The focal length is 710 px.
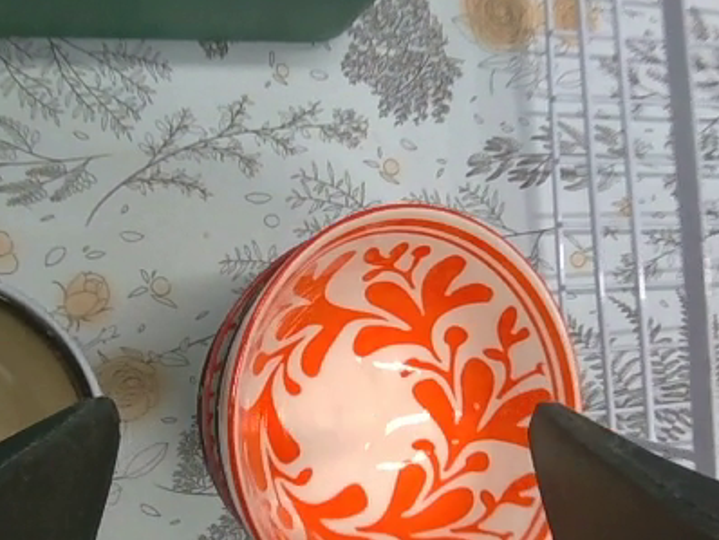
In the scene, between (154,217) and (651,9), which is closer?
(154,217)

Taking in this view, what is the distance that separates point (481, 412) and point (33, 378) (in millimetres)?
145

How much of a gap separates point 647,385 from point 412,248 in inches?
8.34

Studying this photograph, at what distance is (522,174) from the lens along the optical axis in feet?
1.159

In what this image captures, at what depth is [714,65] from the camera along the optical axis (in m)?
0.403

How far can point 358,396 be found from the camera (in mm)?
220

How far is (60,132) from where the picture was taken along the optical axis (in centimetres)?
28.2

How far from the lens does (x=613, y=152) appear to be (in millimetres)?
374

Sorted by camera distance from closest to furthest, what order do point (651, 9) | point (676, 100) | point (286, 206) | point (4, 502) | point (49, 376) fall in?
point (4, 502) < point (49, 376) < point (676, 100) < point (286, 206) < point (651, 9)

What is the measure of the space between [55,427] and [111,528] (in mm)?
174

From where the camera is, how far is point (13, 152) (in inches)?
10.85

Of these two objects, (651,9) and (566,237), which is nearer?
(566,237)

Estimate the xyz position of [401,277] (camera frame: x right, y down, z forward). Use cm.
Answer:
(1.3, 0.3, 22.0)

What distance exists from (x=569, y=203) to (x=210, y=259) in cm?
18.1

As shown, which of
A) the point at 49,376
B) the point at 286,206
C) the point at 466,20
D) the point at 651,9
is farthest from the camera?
the point at 651,9

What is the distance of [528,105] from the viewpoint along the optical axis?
359 mm

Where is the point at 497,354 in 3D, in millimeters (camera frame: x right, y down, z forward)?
(44, 27, 227)

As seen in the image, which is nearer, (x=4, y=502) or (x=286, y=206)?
(x=4, y=502)

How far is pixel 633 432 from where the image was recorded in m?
0.359

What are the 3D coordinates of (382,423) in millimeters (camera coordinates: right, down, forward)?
(7, 49, 222)

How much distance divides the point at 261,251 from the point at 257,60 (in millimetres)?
83

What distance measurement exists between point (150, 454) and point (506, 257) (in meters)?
0.164

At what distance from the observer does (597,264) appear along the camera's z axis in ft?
1.189
